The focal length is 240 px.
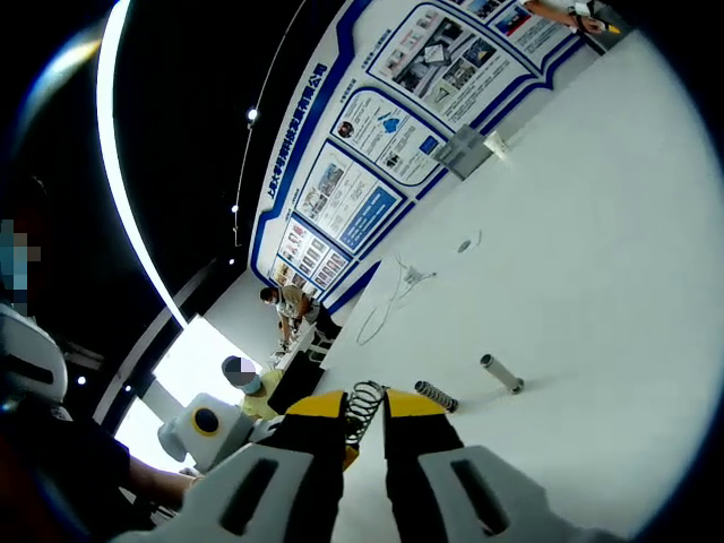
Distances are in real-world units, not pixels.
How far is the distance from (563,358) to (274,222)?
3.76 m

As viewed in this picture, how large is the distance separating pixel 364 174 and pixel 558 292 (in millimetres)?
2424

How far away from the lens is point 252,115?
1831mm

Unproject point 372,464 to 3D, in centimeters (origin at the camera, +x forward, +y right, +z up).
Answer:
(25.1, 0.9, -24.9)

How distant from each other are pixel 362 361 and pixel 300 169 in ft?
8.68

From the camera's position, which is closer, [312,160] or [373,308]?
[373,308]

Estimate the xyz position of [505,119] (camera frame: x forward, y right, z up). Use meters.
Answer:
(1.390, 1.152, 1.335)

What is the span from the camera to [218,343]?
12.706 feet

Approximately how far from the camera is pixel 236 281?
4.63 metres

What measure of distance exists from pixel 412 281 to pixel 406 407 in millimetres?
532

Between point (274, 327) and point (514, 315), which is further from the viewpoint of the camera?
point (274, 327)

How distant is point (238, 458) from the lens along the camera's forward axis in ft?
0.15

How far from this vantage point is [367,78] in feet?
5.15

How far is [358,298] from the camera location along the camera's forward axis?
3.90 m

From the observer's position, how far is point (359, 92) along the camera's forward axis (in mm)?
1693

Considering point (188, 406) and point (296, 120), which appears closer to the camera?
point (188, 406)

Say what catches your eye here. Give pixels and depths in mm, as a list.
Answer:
- bare pin [501, 373]: 164 mm

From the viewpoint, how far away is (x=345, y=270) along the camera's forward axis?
140.07 inches
